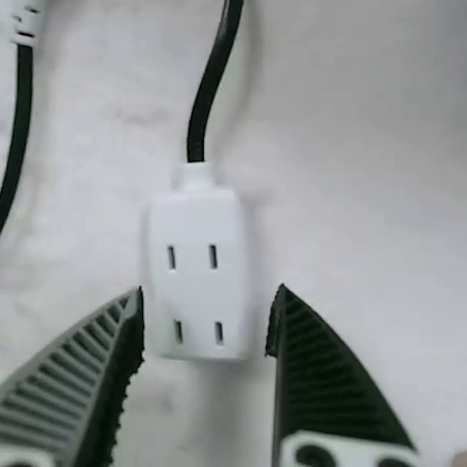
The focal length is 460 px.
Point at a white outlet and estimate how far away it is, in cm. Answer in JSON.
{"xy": [197, 271], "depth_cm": 14.6}
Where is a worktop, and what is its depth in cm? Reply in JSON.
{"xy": [376, 126], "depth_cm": 12.7}
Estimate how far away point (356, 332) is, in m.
0.137
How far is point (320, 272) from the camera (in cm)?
13.8
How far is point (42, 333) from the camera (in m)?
0.174
